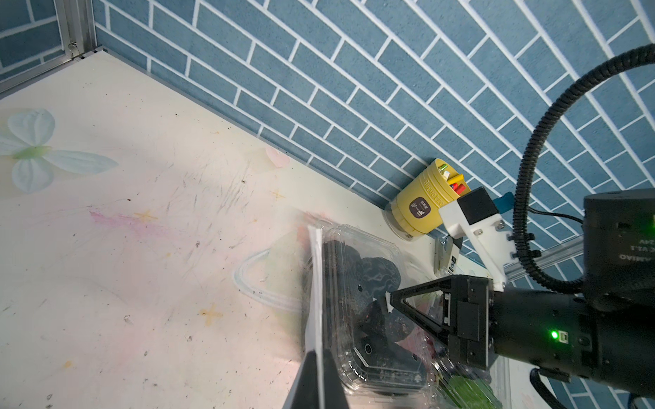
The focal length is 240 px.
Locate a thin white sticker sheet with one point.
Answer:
(315,286)

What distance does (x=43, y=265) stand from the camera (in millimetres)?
202

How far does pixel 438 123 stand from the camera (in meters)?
0.489

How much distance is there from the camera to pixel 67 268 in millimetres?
209

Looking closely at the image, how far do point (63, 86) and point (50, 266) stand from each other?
25.6cm

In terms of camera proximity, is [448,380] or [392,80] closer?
[448,380]

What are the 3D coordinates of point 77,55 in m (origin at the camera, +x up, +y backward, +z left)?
(0.216, -0.366, 0.388)

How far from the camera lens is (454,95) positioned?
454 millimetres

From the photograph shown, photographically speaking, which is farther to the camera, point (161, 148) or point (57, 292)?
point (161, 148)

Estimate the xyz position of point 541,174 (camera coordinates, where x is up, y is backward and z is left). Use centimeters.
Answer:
(6.2, -56.6, -48.9)

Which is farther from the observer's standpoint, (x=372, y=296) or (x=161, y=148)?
(x=161, y=148)

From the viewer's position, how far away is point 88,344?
0.620 feet

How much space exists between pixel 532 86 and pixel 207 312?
2.006ft

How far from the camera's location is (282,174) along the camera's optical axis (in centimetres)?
46.1

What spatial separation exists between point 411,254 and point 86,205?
572 millimetres

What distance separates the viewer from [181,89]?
1.415 ft

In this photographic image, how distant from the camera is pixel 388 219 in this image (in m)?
0.583

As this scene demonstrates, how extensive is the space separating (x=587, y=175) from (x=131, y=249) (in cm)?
86.9
